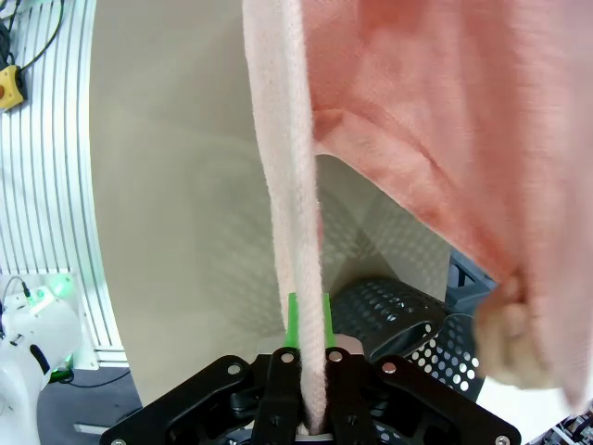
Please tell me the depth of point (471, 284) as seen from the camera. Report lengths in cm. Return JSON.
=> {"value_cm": 133.4}
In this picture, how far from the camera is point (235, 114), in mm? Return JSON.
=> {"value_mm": 457}
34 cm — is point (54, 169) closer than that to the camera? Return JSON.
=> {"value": false}
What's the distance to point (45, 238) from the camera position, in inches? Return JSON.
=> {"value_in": 22.2}
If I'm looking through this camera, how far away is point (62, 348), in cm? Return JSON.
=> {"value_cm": 53.2}
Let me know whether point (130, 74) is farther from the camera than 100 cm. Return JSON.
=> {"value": false}
